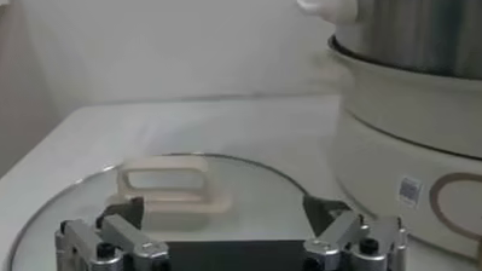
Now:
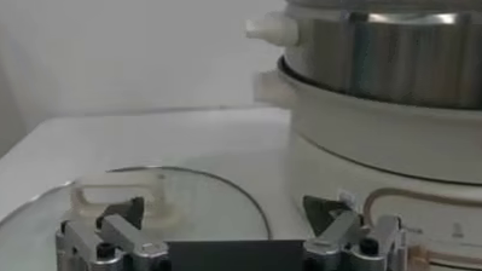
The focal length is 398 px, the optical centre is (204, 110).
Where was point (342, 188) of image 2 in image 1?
[404, 173]
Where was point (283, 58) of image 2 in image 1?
[334, 36]
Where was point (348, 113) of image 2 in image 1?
[414, 91]
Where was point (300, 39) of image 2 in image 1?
[359, 14]
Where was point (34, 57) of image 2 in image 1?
[68, 43]
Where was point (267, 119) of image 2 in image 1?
[306, 104]
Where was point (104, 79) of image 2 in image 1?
[138, 64]
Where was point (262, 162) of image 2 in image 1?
[306, 148]
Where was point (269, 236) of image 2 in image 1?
hidden
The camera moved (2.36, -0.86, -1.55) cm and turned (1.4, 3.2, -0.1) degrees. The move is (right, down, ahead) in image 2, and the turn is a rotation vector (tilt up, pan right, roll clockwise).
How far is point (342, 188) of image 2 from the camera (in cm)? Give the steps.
In image 1: (404, 173)
Lens distortion: small
Without the rotation = (404, 173) rotated by (-1.4, -3.2, 0.1) degrees = (378, 182)
Disparity in x = 378 - 342 = 36 px
Pixels from centre = 378 - 204 = 174 px
Depth = (focal length * move right - pixels from centre * move ahead) / disparity = (398 * 2.36 - 174 * (-1.55)) / 36 = (939.28 - (-269.7)) / 36 = 1208.98 / 36 = 33.6 cm
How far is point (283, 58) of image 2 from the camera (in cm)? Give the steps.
In image 1: (334, 36)
Lens distortion: small
Without the rotation = (334, 36) rotated by (-1.4, -3.2, 0.1) degrees = (309, 47)
Disparity in x = 309 - 283 = 26 px
Pixels from centre = 309 - 204 = 105 px
Depth = (focal length * move right - pixels from centre * move ahead) / disparity = (398 * 2.36 - 105 * (-1.55)) / 26 = (939.28 - (-162.75)) / 26 = 1102.03 / 26 = 42.4 cm
